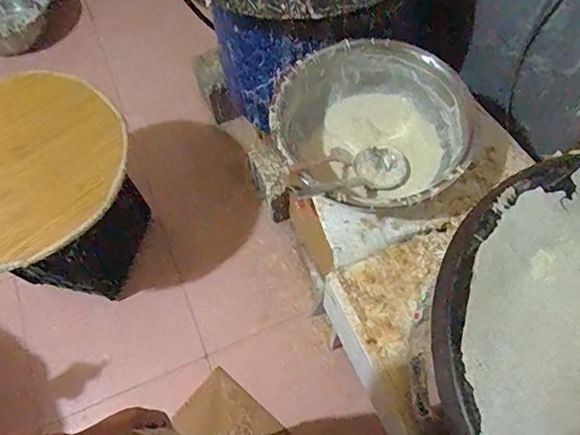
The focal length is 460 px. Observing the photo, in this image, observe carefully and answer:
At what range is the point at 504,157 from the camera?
98.3 cm

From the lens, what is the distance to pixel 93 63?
1481 millimetres

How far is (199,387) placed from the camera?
53.08 inches

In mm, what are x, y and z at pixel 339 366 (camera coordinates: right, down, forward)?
(160, 482, 1475)

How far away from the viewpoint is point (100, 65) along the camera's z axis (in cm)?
150.4

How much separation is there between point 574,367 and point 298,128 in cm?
72.6

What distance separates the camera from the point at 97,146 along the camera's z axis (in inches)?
45.87

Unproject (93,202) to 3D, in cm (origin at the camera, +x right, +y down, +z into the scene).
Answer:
(-46.5, -3.5, 107.7)

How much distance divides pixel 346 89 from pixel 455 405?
0.756m

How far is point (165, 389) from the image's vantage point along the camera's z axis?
135.2 cm

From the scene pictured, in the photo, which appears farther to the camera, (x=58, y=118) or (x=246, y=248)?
(x=246, y=248)

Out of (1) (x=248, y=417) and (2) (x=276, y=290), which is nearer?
(1) (x=248, y=417)

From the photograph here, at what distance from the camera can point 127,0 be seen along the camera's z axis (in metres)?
1.267

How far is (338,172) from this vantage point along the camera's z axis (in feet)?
3.069

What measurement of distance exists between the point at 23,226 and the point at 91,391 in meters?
0.580

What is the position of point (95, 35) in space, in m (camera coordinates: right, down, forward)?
(-0.606, -0.566, 1.421)

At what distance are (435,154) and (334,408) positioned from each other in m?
0.906

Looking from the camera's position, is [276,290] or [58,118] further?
[276,290]

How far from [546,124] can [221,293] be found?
104.9 centimetres

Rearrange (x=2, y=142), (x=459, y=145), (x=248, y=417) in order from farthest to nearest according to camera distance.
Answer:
(x=248, y=417)
(x=2, y=142)
(x=459, y=145)

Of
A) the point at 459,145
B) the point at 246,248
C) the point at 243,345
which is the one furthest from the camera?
the point at 246,248

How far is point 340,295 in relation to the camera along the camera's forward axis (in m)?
0.853

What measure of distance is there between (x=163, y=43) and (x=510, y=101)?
105.0 cm
